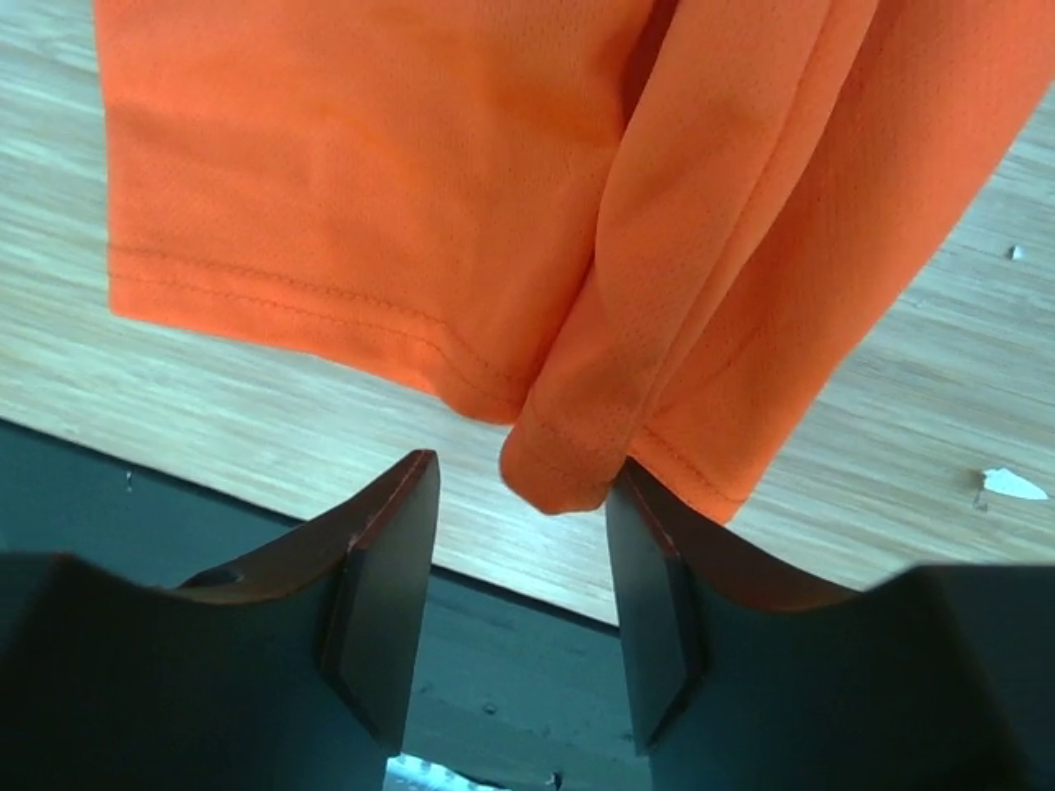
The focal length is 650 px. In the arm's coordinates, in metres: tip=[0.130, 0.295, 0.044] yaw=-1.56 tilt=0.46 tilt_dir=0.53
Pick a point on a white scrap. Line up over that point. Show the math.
White scrap: pixel (1001, 482)
Going straight down, the gripper lands at: (517, 472)
Error right in the picture ~ 0.117 m
Error up in the picture ~ -0.008 m
Picture right, in the arm's axes = (cos(yaw), sin(yaw)) = (cos(-1.56), sin(-1.56)) = (0.011, -1.000)
Picture up, in the arm's axes = (-sin(yaw), cos(yaw)) = (1.000, 0.011)
Move = error right * picture right + error up * picture up = 0.117 * (0.011, -1.000) + (-0.008) * (1.000, 0.011) = (-0.007, -0.117) m
Target = tip + move = (0.130, 0.295) + (-0.007, -0.117) = (0.123, 0.178) m
Length of the move = sqrt((-0.007)**2 + (-0.117)**2) = 0.117 m
Already lined up (within 0.02 m)? 0.117 >= 0.02, so no
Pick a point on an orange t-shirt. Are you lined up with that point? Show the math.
Orange t-shirt: pixel (605, 223)
Going straight down, the gripper lands at: (517, 472)
Error right in the picture ~ 0.016 m
Error up in the picture ~ 0.056 m
Picture right, in the arm's axes = (cos(yaw), sin(yaw)) = (cos(-1.56), sin(-1.56)) = (0.011, -1.000)
Picture up, in the arm's axes = (-sin(yaw), cos(yaw)) = (1.000, 0.011)
Move = error right * picture right + error up * picture up = 0.016 * (0.011, -1.000) + 0.056 * (1.000, 0.011) = (0.056, -0.015) m
Target = tip + move = (0.130, 0.295) + (0.056, -0.015) = (0.186, 0.280) m
Length of the move = sqrt(0.056**2 + (-0.015)**2) = 0.058 m
Lined up (within 0.02 m)? 0.058 >= 0.02, so no
